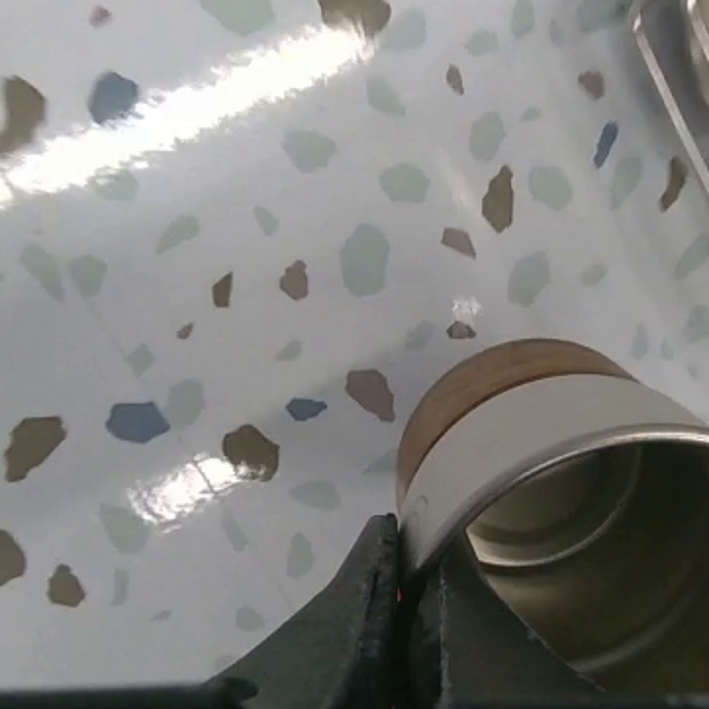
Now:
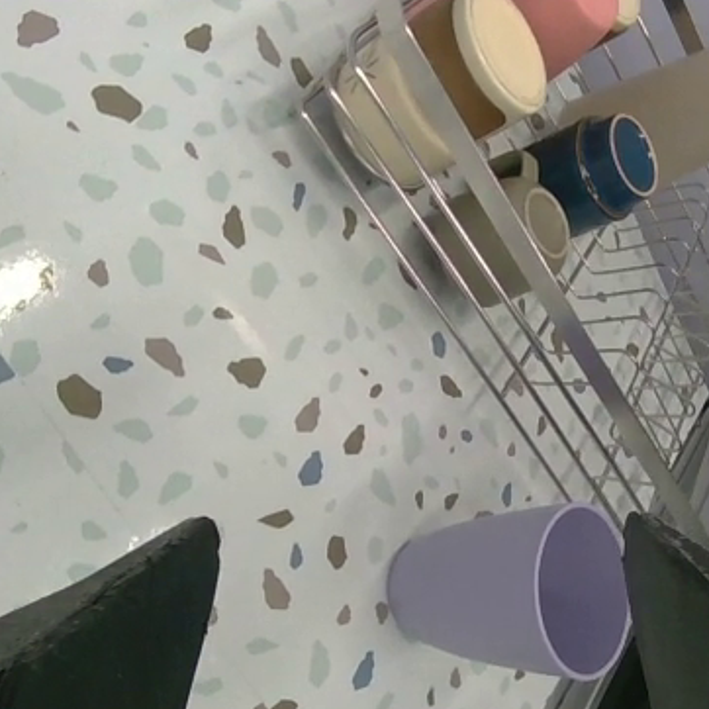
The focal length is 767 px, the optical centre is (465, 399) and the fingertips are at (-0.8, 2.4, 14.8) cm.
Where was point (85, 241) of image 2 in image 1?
[282, 235]
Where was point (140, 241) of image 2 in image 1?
[359, 230]
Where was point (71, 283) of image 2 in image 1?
[256, 297]
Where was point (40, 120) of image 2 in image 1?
[235, 47]
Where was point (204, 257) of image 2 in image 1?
[448, 249]
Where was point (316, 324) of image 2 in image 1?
[593, 340]
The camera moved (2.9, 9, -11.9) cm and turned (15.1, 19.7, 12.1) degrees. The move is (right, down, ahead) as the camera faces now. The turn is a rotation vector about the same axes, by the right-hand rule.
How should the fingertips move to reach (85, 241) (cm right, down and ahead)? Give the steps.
In image 1: (282, 235)
Lens distortion: small
Without the rotation = (282, 235) rotated by (-15.1, -19.7, -12.1) degrees = (-43, 509)
Parallax in y = 509 - 241 = 268 px
Pixels from centre = 509 - 399 = 110 px
Depth = (focal length * move down - pixels from centre * move ahead) / parallax = (767 * 9 - 110 * (-11.9)) / 268 = (6903 - (-1309)) / 268 = 8212 / 268 = 30.6 cm
Right of the camera: about -15.3 cm
Down from the camera: about -6.4 cm
From the fingertips = (right, down, depth) - fingertips = (-15.3, -6.4, 30.6) - (-0.8, 2.4, 14.8) = (-14.5, -8.8, 15.8) cm
Would closing now pinch that exact spot? no
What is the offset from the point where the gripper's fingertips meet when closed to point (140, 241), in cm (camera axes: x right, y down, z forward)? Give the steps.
In image 1: (359, 230)
Lens distortion: small
Without the rotation = (359, 230) rotated by (-15.1, -19.7, -12.1) degrees = (55, 486)
Parallax in y = 486 - 241 = 245 px
Pixels from centre = 486 - 399 = 87 px
Depth = (focal length * move down - pixels from centre * move ahead) / parallax = (767 * 9 - 87 * (-11.9)) / 245 = (6903 - (-1035.3)) / 245 = 7938.3 / 245 = 32.4 cm
Right of the camera: about -13.9 cm
Down from the camera: about -6.7 cm
From the fingertips = (right, down, depth) - fingertips = (-13.9, -6.7, 32.4) - (-0.8, 2.4, 14.8) = (-13.1, -9.1, 17.6) cm
Would closing now pinch that exact spot? no
